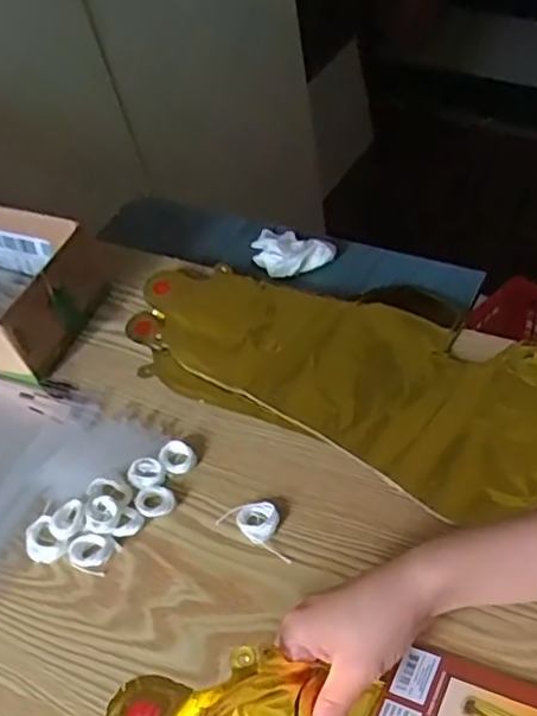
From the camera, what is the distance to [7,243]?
0.696 metres

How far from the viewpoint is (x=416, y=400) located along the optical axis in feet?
1.733

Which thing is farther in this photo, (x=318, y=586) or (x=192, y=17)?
(x=192, y=17)

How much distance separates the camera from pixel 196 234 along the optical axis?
0.799m

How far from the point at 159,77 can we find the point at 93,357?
0.743m

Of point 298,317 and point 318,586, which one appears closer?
point 318,586

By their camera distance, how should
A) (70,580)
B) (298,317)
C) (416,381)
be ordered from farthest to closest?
(298,317), (416,381), (70,580)

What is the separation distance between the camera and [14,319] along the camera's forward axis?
586 mm

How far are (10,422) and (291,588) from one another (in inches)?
11.50

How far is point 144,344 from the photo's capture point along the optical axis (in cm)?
63.0

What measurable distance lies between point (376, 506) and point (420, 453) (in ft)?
0.185

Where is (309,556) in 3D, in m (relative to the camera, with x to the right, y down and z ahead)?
(0.029, 0.140, 0.450)

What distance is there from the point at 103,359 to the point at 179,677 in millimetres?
307

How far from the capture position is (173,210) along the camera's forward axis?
0.801 metres

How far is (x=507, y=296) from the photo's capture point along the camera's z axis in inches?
40.43

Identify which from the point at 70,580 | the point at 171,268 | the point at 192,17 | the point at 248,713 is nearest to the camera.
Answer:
the point at 248,713

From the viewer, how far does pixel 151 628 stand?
1.421ft

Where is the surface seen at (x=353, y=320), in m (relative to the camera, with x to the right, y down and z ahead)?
(0.077, -0.027, 0.600)

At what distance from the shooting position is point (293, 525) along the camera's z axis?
47.0 centimetres

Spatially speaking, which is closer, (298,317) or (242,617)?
(242,617)

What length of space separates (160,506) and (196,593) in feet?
0.243

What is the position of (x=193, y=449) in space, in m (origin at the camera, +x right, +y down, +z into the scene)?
(-0.057, 0.076, 0.533)

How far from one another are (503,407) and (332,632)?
0.251m
